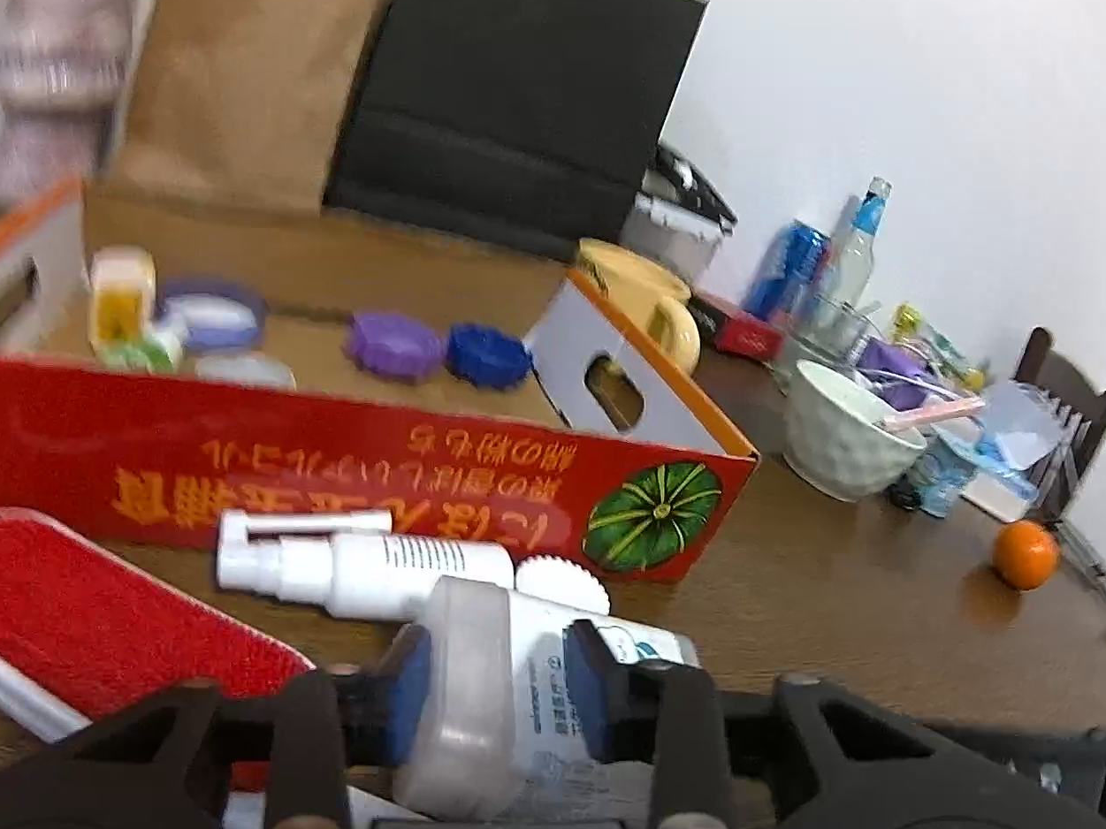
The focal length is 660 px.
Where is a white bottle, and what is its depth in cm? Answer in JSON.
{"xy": [361, 573], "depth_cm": 20.3}
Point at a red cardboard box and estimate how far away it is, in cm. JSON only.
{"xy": [621, 473], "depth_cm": 24.0}
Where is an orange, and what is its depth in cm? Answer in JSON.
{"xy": [1024, 552], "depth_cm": 43.6}
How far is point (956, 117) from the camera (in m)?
0.63
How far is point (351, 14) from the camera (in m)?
0.45
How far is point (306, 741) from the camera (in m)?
0.08
